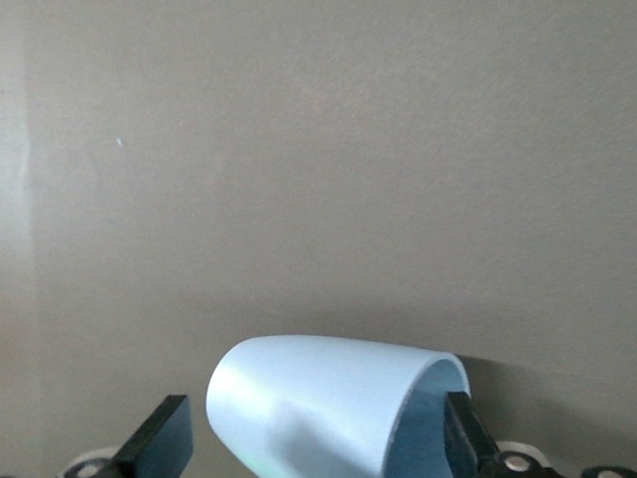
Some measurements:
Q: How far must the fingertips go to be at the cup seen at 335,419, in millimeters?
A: 25
